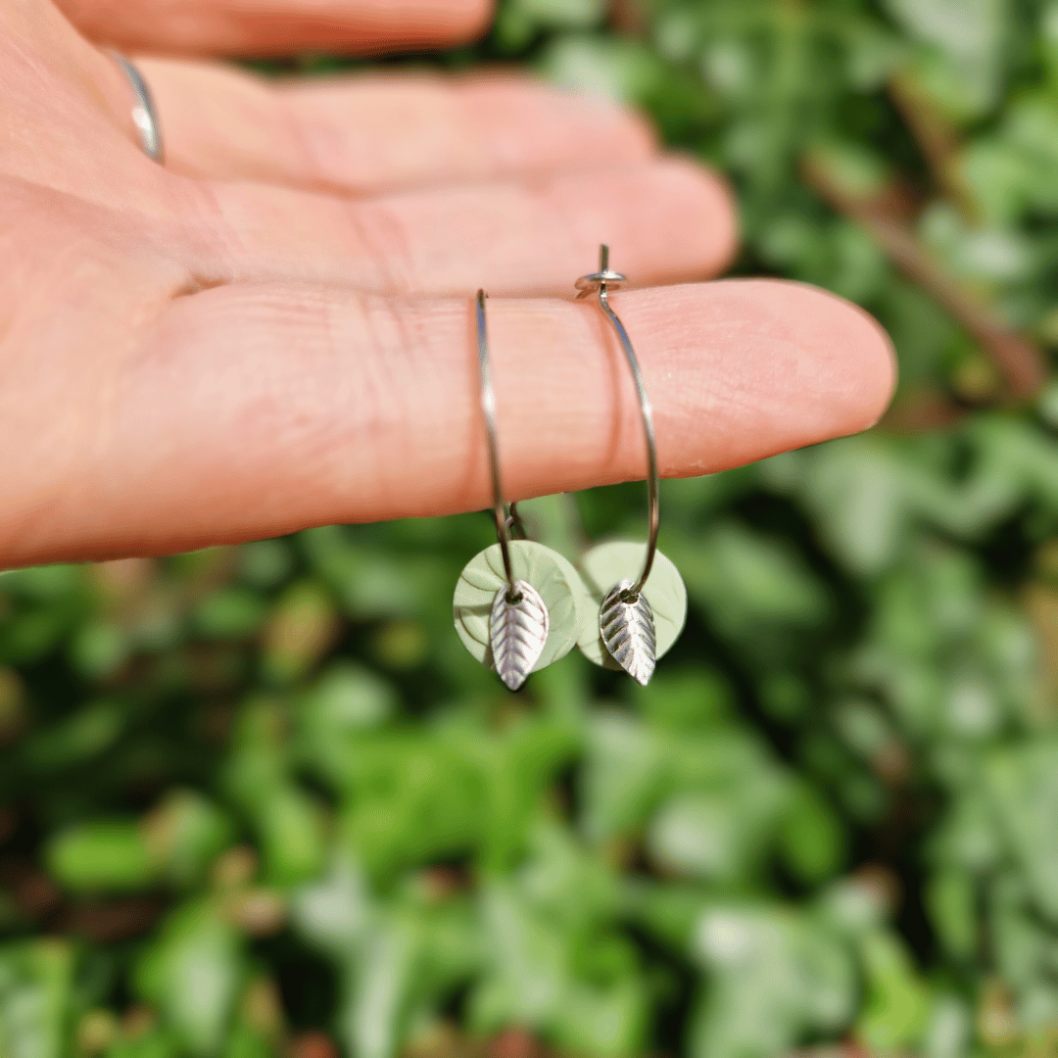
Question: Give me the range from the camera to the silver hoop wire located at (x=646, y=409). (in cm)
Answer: 11.4 cm

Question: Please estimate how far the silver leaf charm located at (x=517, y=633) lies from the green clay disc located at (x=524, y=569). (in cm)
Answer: 0.6 cm

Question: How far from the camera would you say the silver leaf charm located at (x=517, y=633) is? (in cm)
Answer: 11.7 cm

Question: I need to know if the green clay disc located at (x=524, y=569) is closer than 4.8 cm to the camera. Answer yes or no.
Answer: no

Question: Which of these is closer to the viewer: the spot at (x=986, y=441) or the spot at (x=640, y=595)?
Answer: the spot at (x=640, y=595)

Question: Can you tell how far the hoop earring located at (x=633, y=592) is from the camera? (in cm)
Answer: 12.3 cm

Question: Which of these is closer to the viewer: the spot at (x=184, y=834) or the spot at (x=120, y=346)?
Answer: the spot at (x=120, y=346)

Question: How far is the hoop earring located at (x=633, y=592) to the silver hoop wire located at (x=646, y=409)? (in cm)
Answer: 1.7 cm

